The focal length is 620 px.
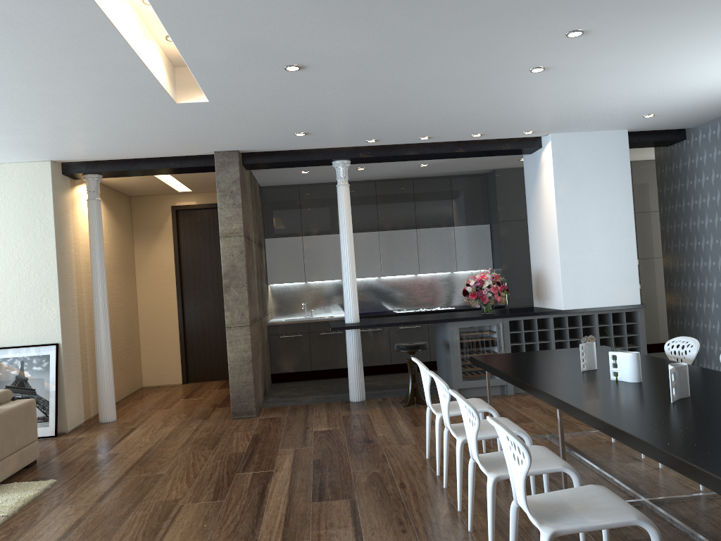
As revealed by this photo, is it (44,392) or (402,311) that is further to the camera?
(402,311)

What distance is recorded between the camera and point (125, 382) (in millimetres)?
8944

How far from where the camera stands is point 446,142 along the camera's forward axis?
7.48 metres

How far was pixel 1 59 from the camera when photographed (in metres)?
3.94

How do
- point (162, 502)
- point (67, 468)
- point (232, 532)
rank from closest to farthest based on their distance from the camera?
1. point (232, 532)
2. point (162, 502)
3. point (67, 468)

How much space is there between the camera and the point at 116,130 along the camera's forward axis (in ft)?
19.1

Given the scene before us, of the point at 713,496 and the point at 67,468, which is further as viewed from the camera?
the point at 67,468

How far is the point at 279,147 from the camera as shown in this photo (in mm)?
7027

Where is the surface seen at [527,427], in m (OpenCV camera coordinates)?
(1.52, 1.43, 5.69)

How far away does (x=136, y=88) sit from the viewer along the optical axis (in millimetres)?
4670

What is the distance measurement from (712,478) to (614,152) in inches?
233

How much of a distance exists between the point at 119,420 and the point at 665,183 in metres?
7.47

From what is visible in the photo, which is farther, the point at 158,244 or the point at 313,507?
the point at 158,244

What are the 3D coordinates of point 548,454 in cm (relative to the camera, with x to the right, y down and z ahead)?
(101, 98, 335)

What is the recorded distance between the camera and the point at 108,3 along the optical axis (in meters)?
3.48

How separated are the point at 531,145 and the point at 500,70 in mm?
2873

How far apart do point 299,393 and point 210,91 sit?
4.59 metres

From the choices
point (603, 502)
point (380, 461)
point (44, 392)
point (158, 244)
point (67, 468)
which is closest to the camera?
point (603, 502)

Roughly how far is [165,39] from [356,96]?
1.58 m

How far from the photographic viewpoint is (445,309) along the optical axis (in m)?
9.49

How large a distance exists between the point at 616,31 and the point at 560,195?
3.23 metres

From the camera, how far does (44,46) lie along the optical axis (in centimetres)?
379

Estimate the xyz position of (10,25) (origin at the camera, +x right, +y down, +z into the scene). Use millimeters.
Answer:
(-1944, -1358, 3465)
